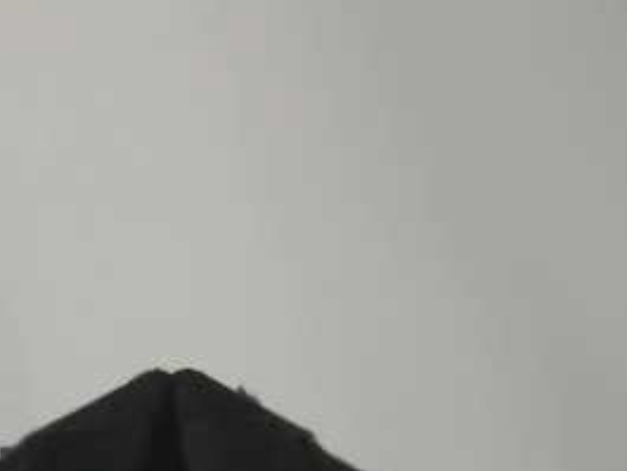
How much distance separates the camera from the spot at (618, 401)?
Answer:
~35.3 centimeters
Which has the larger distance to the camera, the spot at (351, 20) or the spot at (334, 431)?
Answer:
the spot at (351, 20)
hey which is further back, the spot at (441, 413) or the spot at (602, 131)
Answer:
the spot at (602, 131)
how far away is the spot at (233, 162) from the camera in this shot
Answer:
~38.7 centimeters
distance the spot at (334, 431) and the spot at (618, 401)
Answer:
~6.5 centimeters
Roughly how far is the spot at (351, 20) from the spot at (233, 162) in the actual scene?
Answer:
~5.8 centimeters
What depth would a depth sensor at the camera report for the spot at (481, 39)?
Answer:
~41.6 centimeters
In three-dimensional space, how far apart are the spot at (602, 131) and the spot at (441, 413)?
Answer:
~9.5 centimeters
